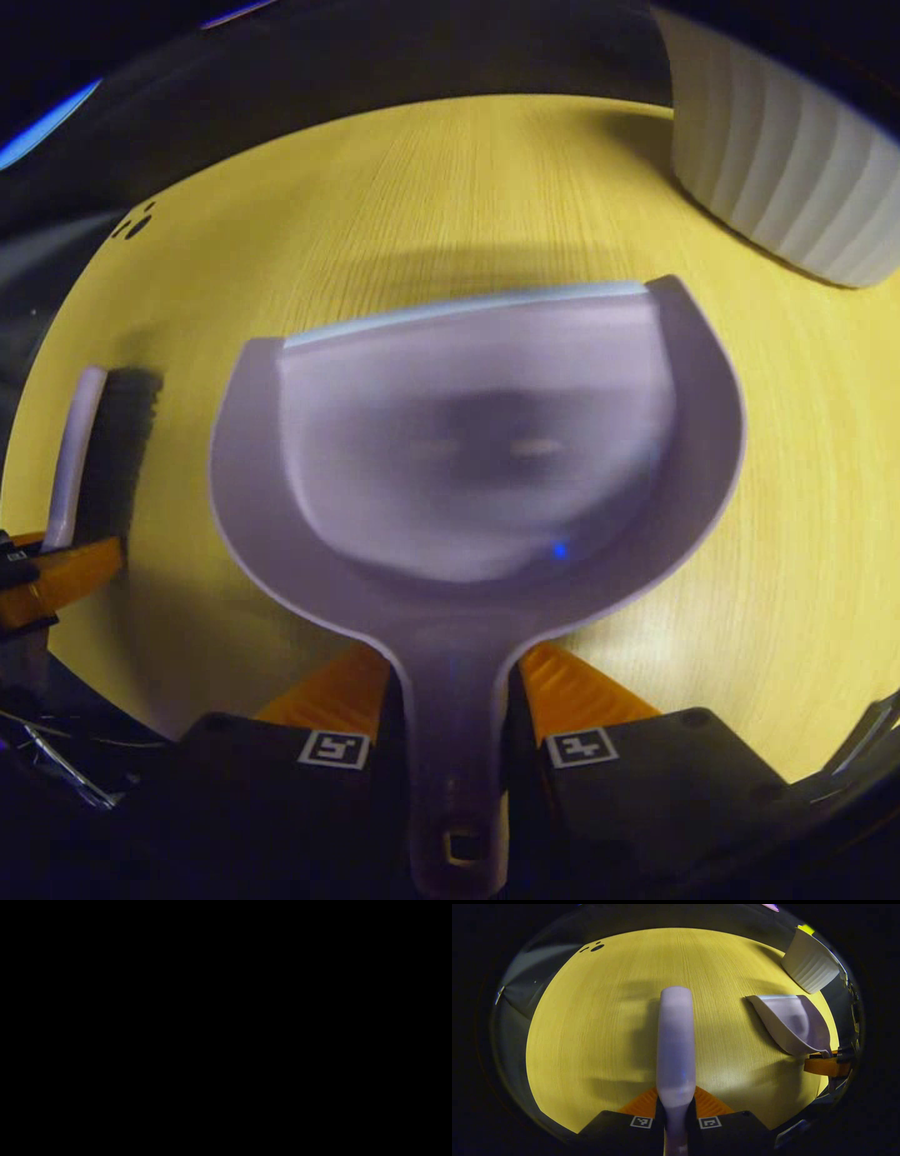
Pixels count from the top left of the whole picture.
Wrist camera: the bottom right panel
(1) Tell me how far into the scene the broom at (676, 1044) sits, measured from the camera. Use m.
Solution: 0.118 meters, roughly.
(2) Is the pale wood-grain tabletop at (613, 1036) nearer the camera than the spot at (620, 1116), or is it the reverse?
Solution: The spot at (620, 1116) is in front.
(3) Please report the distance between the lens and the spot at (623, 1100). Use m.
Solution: Its depth is about 0.145 meters.
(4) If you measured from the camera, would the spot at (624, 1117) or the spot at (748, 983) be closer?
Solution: The spot at (624, 1117), by the look of it.
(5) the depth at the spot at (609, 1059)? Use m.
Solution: Its depth is about 0.166 meters.
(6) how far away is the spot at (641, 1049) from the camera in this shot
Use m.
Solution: 0.171 meters.
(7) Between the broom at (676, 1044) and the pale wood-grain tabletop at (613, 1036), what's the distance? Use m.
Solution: I get 0.117 meters.
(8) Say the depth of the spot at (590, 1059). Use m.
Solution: Its depth is about 0.165 meters.
